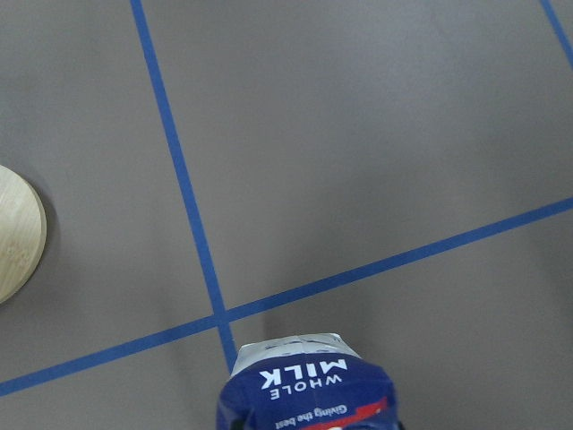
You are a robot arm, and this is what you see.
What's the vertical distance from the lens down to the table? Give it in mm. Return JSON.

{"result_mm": 366}

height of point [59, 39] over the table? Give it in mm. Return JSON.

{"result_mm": 0}

